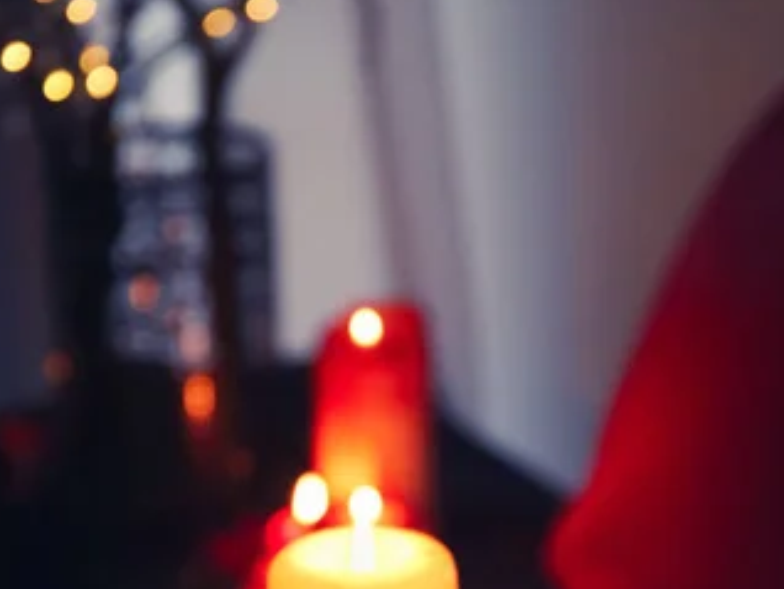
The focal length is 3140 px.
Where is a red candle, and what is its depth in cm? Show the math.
Pixel: (375, 412)
Opposite edges: (368, 306), (385, 523)
Span in pixels = sqrt((385 - 368)**2 + (523 - 306)**2) = 218 px
True span ~ 12.0 cm
Distance = focal length * true span / span in pixels = 3140 * 12.0 / 218 = 172.8 cm
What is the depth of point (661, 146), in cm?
199.1
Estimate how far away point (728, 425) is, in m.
1.543
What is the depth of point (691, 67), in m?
1.937
